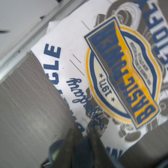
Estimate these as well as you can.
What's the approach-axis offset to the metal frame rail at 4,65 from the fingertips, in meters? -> 0.122
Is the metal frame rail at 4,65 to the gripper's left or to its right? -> left
